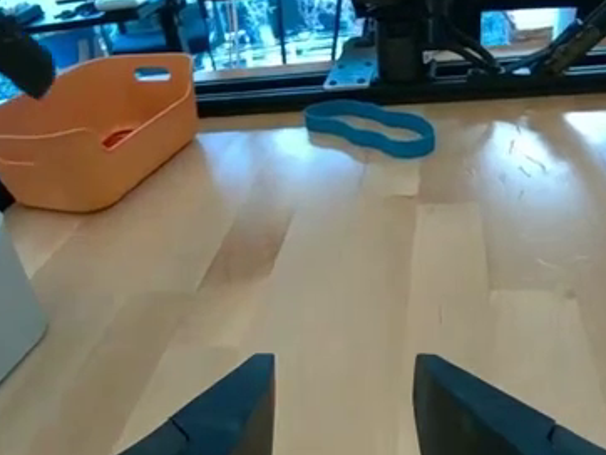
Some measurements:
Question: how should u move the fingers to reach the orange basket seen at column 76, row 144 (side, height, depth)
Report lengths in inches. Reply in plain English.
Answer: The arm brings its fingertips to the orange basket seen at column 76, row 144 by translating the gripper 7 inches left, 1 inch up and 13 inches forward.

